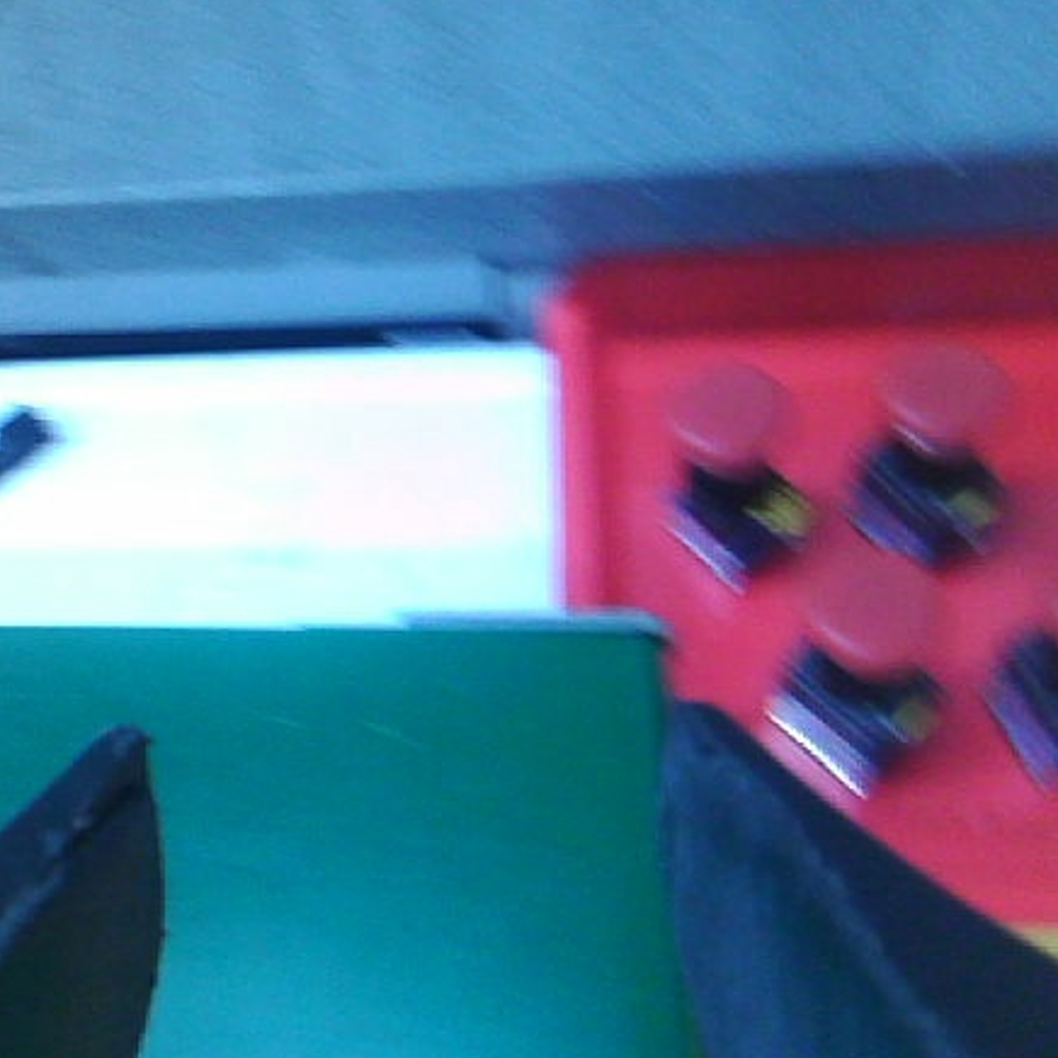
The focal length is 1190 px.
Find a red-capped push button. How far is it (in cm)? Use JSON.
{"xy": [729, 411], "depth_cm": 37.0}
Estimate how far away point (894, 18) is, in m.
0.446
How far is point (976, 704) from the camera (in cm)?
38.1
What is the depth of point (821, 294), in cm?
46.1
